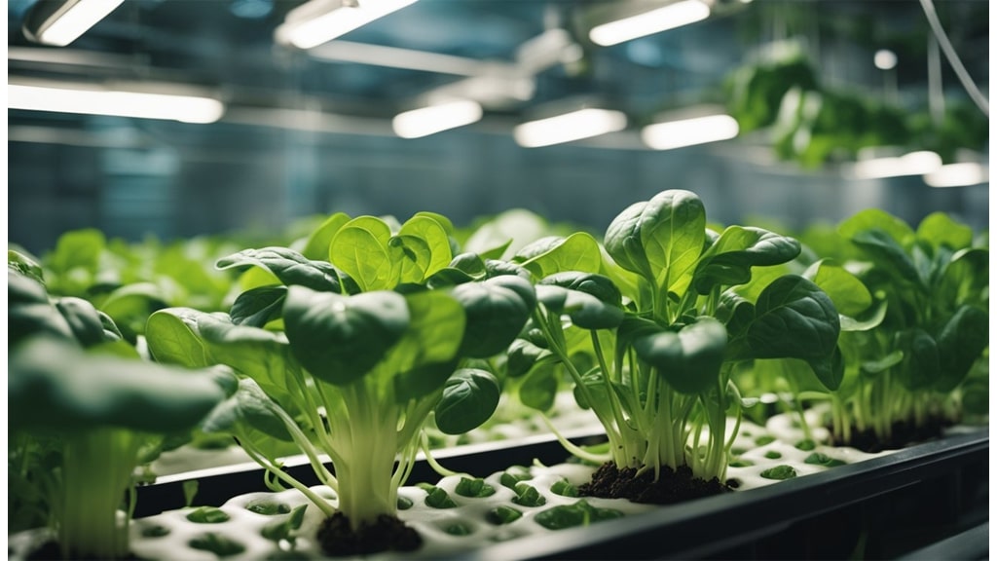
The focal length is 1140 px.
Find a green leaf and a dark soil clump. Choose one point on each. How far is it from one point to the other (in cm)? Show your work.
Green leaf: pixel (102, 392), depth ~ 45.4 cm
Dark soil clump: pixel (648, 486), depth ~ 65.4 cm
Gap in the image plane ~ 25.4 cm
Depth gap = 65.4 - 45.4 = 20.0 cm
Distance = sqrt(gap in the image plane**2 + depth gap**2) = sqrt(25.4**2 + 20.0**2) = 32.3 cm
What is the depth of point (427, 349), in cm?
55.3
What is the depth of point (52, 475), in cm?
56.6
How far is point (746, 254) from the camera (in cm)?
61.2
